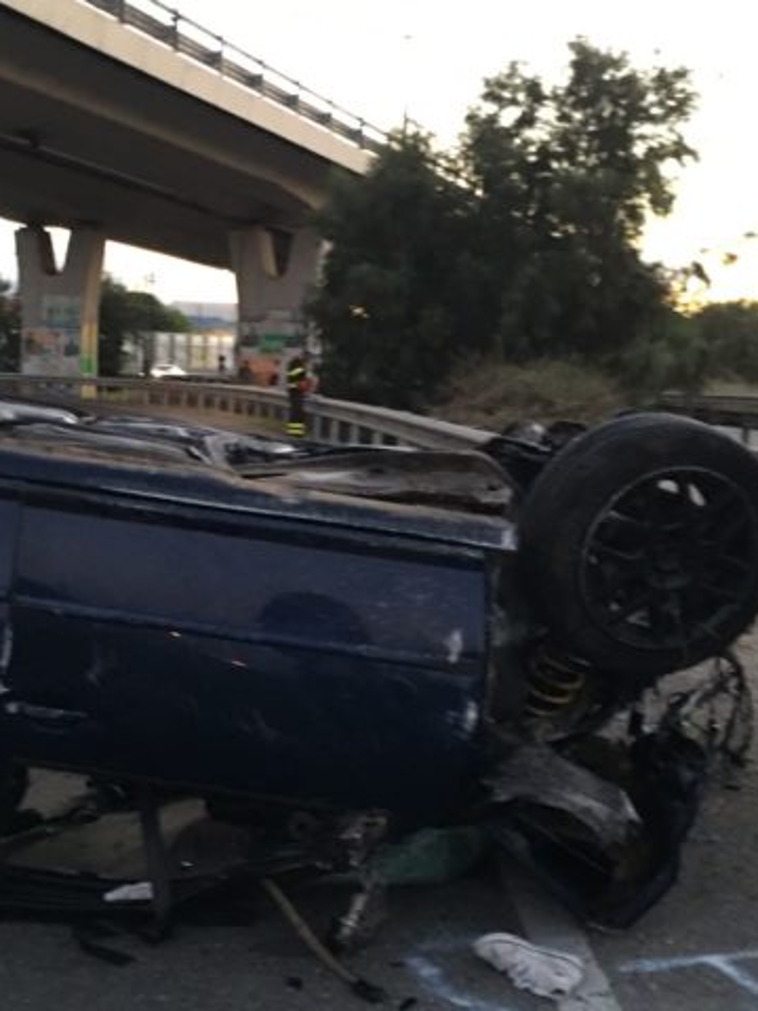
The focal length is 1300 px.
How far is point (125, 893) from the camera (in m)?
3.562
